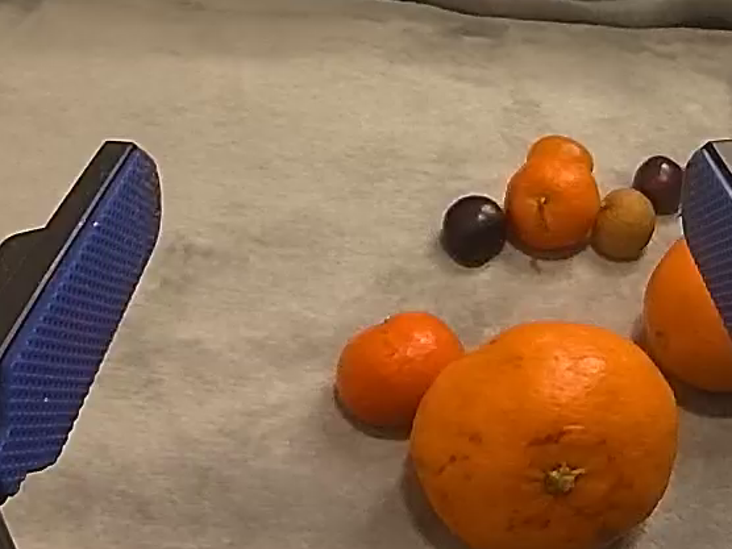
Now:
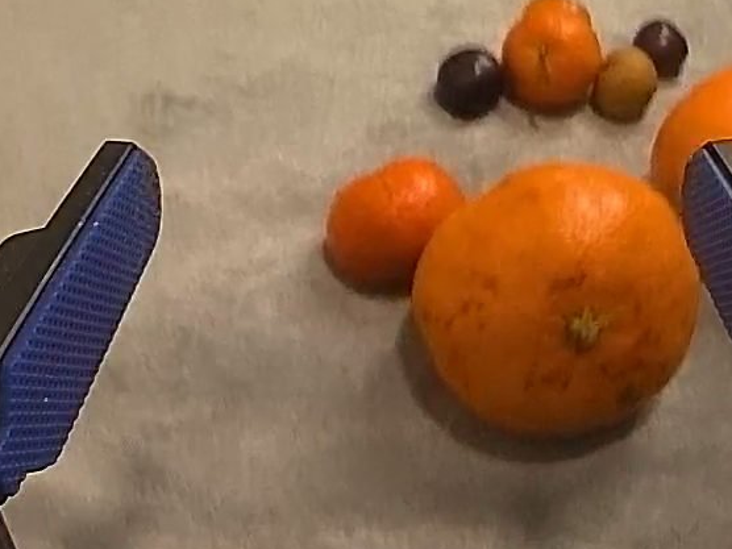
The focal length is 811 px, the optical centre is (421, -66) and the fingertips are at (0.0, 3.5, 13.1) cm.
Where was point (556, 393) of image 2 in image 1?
[537, 532]
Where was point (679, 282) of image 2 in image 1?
[653, 434]
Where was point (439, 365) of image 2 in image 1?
[433, 504]
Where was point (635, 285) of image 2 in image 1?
[608, 439]
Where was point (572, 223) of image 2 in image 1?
[551, 384]
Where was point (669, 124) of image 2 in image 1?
[665, 262]
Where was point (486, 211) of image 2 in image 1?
[477, 369]
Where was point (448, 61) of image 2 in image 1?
[453, 207]
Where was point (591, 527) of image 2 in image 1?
out of view
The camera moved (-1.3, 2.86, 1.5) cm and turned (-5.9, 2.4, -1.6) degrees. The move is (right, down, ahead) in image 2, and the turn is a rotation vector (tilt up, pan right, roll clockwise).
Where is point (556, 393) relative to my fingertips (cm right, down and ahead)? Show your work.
Match in image 1: (537, 532)
Lens distortion: significant, but it mostly cancels in the depth
Corrected for the turn = (537, 532) rotated by (5.9, -2.4, 1.6) degrees = (482, 412)
Shift in x = 482 − 556 = -74 px
Pixels from centre = 482 − 421 = 61 px
Depth = (focal length × move right − pixels from centre × move ahead) / shift = (811 × (-1.3) − 61 × 1.5) / (-74) = (-1054.3 − 91.5) / (-74) = -1145.8 / (-74) = 15.5 cm
Right of the camera ≈ 2.9 cm
Down from the camera ≈ 10.0 cm
Offset = (right, down, depth) − fingertips = (2.9, 10.0, 15.5) − (0.0, 3.5, 13.1) = (2.9, 6.5, 2.4) cm
Between the fingers? no
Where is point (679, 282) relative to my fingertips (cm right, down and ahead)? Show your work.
Match in image 1: (653, 434)
Lens distortion: too large to triangulate
Depth by eye ≈ 17.4 cm
Right of the camera ≈ 6.2 cm
Down from the camera ≈ 8.3 cm
Offset = (right, down, depth) − fingertips = (6.2, 8.3, 17.4) − (0.0, 3.5, 13.1) = (6.2, 4.8, 4.3) cm
Between the fingers? no
